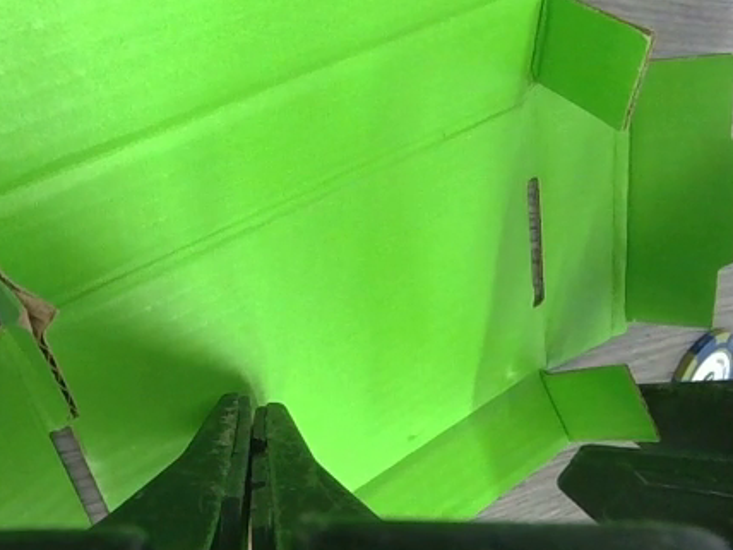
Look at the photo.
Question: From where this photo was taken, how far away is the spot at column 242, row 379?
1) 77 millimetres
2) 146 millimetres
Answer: 2

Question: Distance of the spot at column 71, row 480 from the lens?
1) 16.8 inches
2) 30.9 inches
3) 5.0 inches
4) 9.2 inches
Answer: 3

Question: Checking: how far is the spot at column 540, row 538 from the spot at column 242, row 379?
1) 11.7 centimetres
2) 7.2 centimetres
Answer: 1

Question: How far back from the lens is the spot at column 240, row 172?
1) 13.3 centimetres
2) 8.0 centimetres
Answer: 1

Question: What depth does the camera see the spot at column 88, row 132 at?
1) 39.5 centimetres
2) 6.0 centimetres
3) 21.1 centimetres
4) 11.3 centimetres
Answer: 4

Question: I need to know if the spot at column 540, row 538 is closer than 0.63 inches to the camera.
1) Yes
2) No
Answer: 2

